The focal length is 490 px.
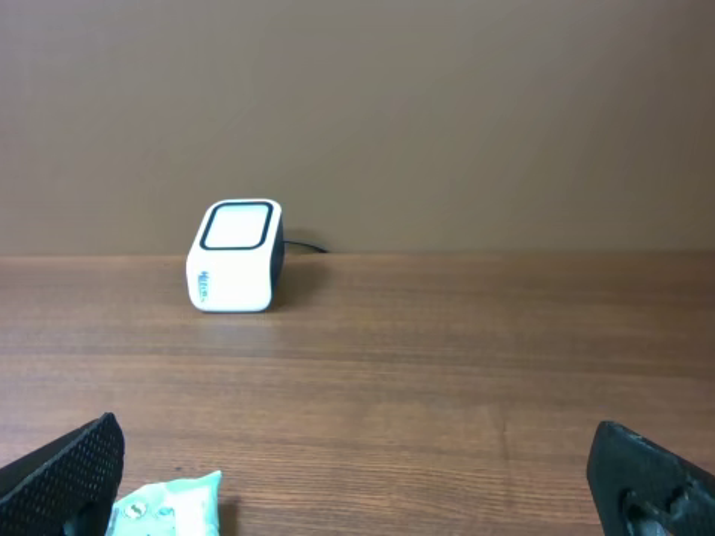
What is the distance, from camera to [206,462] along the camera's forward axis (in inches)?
13.13

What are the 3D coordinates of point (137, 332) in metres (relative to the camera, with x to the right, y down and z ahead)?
(-0.223, 0.066, 0.488)

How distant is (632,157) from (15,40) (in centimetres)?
73.8

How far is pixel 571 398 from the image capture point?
37.6 cm

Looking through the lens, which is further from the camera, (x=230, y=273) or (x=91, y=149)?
(x=91, y=149)

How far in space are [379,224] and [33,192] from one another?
1.538ft

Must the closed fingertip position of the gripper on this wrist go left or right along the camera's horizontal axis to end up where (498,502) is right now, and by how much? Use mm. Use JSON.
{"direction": "right", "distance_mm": 87}

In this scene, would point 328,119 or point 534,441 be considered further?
point 328,119

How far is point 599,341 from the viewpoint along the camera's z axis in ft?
1.448

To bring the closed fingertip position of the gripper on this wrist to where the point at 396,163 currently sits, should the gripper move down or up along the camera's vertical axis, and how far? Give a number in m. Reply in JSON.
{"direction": "up", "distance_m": 0.163}

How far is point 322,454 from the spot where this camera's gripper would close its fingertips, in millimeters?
259

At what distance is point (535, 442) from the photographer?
1.104 ft

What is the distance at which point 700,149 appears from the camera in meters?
0.554

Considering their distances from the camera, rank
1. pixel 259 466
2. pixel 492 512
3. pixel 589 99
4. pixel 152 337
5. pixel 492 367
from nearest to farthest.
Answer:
1. pixel 492 512
2. pixel 259 466
3. pixel 492 367
4. pixel 152 337
5. pixel 589 99

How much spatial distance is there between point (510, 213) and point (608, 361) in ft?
0.804

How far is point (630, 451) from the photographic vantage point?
0.082 m

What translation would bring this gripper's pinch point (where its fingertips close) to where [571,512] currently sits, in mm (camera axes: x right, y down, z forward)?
(128, 112, 192)

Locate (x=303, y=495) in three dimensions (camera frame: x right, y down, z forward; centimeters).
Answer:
(-3.5, 14.4, 30.6)

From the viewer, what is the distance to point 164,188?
0.629 metres

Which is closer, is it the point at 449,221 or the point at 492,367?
the point at 492,367

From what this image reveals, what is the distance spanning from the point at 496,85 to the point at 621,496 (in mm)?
531

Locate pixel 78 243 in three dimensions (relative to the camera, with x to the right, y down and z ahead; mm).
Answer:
(-394, -35, 676)

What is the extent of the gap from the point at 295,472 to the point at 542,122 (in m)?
0.461

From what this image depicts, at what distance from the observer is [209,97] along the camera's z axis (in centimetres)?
57.3

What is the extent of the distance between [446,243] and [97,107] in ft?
1.535

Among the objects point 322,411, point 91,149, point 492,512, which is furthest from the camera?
point 91,149

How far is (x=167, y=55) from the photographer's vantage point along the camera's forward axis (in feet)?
1.822
